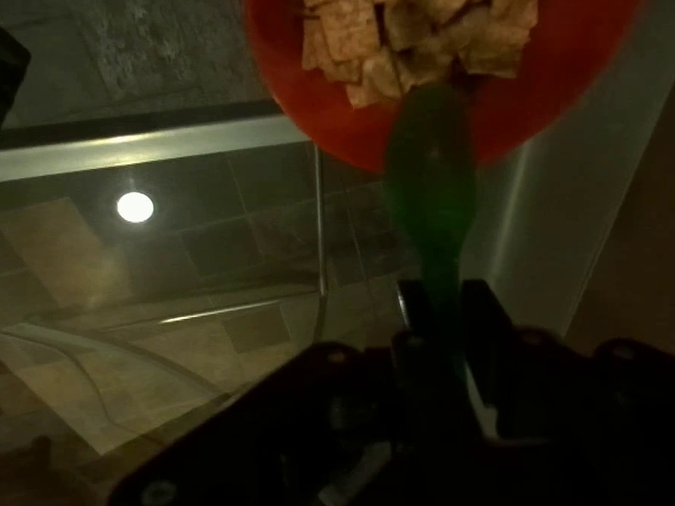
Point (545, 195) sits 27.9 cm from the camera.
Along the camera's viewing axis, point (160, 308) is 134.5 cm out.
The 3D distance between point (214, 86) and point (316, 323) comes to 73.9 cm.
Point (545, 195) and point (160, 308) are 120.3 cm apart.
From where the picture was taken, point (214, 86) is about 103.9 cm away.
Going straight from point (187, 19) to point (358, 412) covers 96.3 cm.
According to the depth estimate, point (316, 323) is 154.8 cm from the camera.
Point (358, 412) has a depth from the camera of 12.0 cm.
